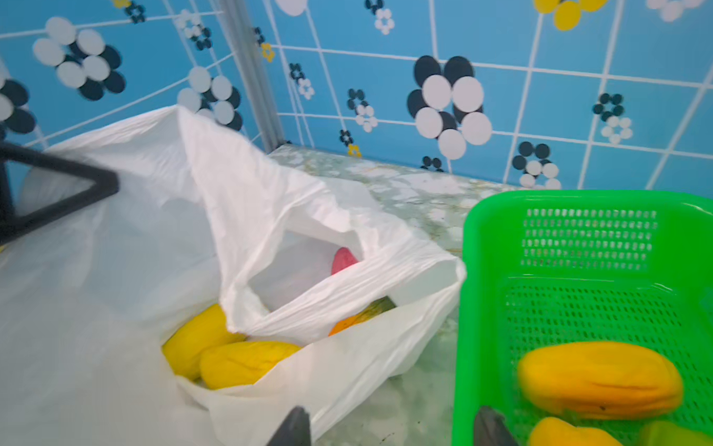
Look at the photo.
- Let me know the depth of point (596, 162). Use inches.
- 19.9 inches
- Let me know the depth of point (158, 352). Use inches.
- 13.8 inches
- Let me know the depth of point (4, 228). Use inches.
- 10.0 inches
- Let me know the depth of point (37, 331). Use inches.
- 10.9 inches
